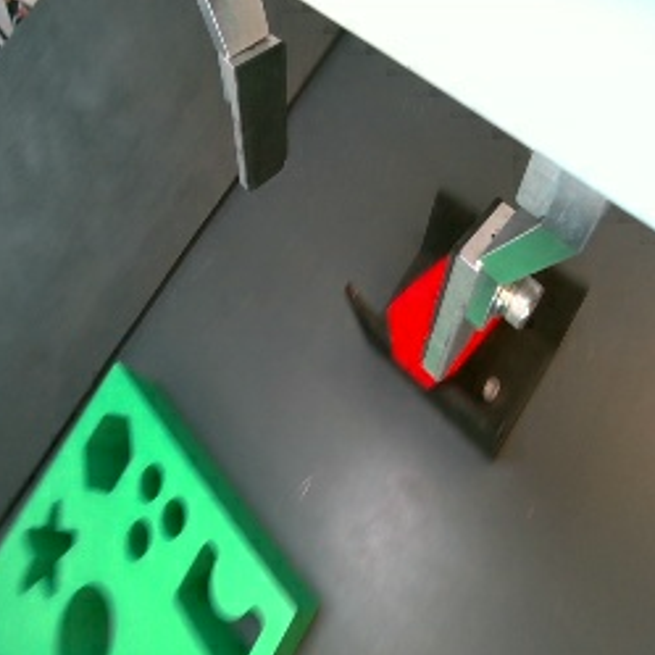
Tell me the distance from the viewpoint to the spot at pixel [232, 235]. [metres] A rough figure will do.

0.43 metres

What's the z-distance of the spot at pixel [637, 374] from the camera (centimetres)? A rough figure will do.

29 centimetres

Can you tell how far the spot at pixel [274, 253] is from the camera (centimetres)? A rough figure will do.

41 centimetres

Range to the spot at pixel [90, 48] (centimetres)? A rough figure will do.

38 centimetres

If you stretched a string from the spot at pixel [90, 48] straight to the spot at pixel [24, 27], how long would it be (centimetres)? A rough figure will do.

5 centimetres

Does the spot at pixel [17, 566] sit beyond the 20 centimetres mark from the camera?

yes

